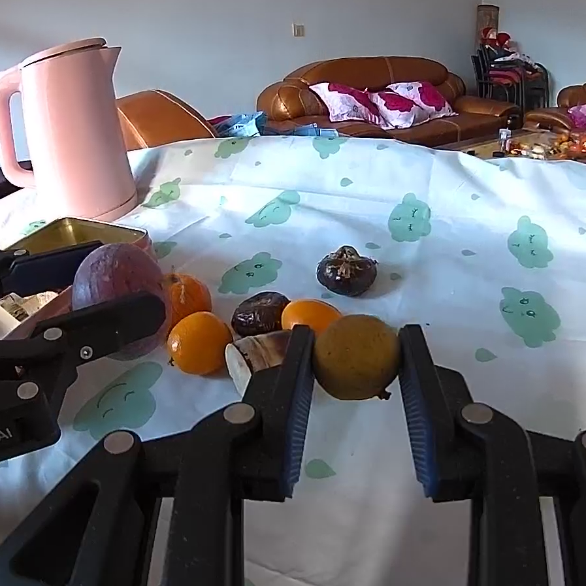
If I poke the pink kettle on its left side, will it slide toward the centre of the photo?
Yes.
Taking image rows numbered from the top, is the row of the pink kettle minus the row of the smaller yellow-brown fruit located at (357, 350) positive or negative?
Negative.
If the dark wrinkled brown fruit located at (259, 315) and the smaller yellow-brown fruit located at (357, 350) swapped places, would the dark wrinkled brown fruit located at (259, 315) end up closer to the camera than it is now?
Yes.
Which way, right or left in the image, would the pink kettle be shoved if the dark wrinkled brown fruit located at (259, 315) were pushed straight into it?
Left.
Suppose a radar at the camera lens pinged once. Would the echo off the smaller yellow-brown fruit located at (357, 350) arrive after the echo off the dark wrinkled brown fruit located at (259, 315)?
No.
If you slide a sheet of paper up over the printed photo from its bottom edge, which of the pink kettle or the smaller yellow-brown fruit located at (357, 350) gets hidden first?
The smaller yellow-brown fruit.
